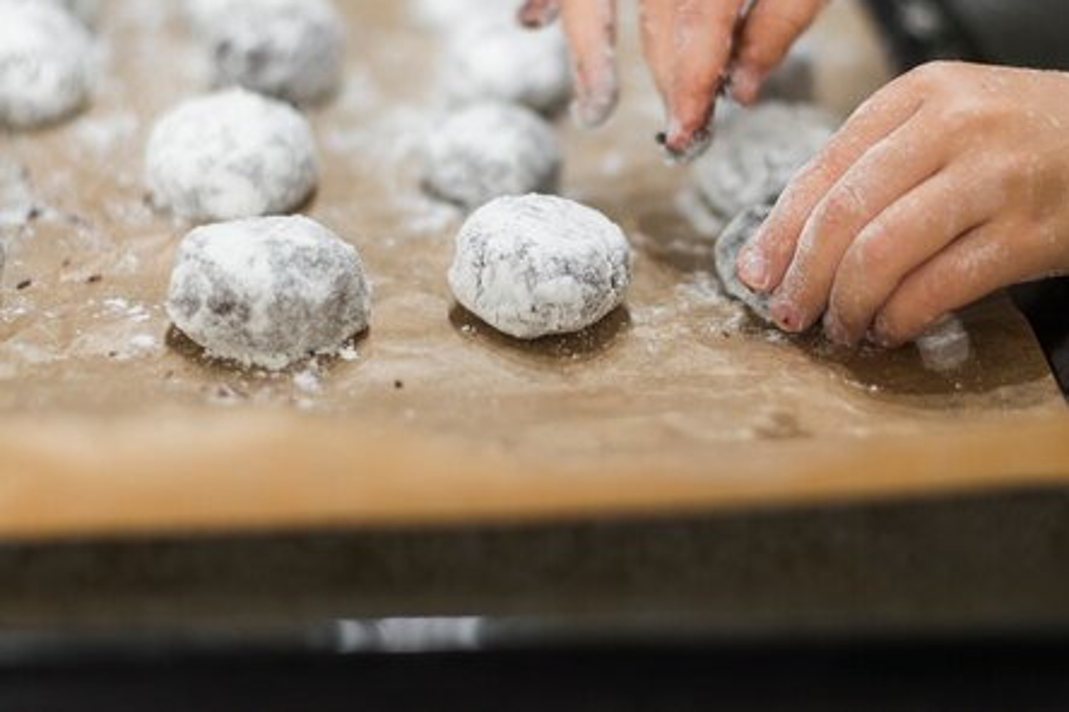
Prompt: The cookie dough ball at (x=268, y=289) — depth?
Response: ~482 mm.

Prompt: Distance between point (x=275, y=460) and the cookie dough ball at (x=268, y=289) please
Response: ~80 mm.

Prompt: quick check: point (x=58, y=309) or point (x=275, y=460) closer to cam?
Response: Point (x=275, y=460).

